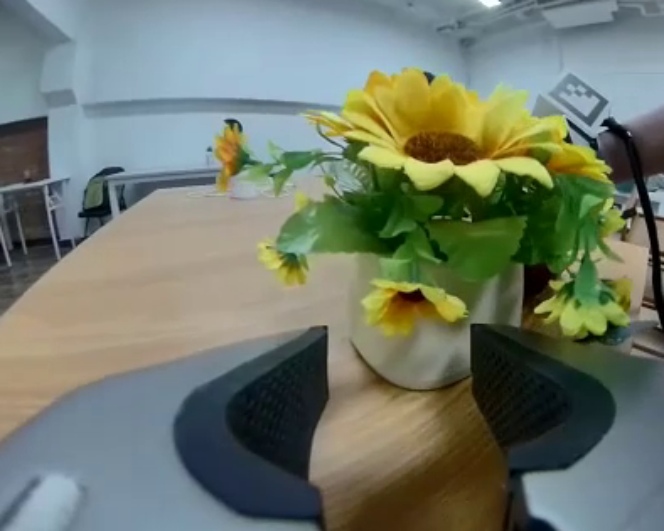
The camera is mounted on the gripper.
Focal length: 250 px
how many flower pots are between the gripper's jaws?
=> there is one flower pot there.
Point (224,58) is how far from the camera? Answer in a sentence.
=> In camera coordinates, point (224,58) has a depth of 2.27 m.
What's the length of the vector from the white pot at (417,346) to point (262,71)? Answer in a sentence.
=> Between the white pot at (417,346) and point (262,71), the distance is 3.36 m.
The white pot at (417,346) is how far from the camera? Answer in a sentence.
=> The white pot at (417,346) has a depth from the camera of 0.13 m.
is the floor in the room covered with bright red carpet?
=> no, the bit of floor in view is dark, not bright red.
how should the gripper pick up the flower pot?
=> grip the pot's sides gently, avoiding the petals
